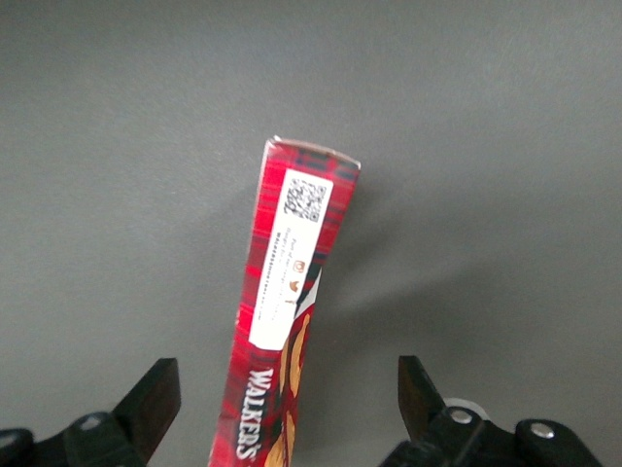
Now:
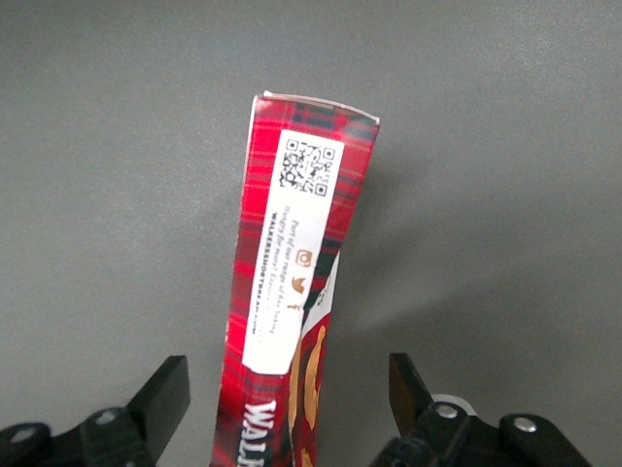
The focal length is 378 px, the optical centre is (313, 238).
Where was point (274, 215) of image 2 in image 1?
[278, 234]
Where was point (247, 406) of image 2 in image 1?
[251, 372]
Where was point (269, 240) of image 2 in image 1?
[274, 252]
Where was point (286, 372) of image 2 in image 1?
[281, 348]
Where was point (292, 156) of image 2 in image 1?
[294, 190]
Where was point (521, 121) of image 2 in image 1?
[482, 152]
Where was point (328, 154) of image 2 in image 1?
[321, 190]
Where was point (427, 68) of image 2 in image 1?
[407, 102]
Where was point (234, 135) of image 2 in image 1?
[240, 148]
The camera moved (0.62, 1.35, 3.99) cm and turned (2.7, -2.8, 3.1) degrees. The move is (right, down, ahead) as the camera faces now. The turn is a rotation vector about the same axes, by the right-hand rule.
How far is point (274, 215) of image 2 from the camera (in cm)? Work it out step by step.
In image 1: (278, 234)
Lens distortion: small
Without the rotation = (278, 234) rotated by (-2.7, 2.8, -3.1) degrees = (297, 253)
Parallax in y = 253 - 215 = 38 px
Pixels from centre = 253 - 238 = 15 px
Depth = (focal length · move down - pixels from centre · move ahead) / parallax = (378 · 1.35 - 15 · 3.99) / 38 = (510.3 - 59.85) / 38 = 450.45 / 38 = 11.9 cm
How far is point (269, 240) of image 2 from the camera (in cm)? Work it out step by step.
In image 1: (274, 252)
Lens distortion: small
Without the rotation = (274, 252) rotated by (-2.7, 2.8, -3.1) degrees = (294, 271)
Parallax in y = 271 - 240 = 31 px
Pixels from centre = 271 - 238 = 33 px
Depth = (focal length · move down - pixels from centre · move ahead) / parallax = (378 · 1.35 - 33 · 3.99) / 31 = (510.3 - 131.67) / 31 = 378.63 / 31 = 12.2 cm
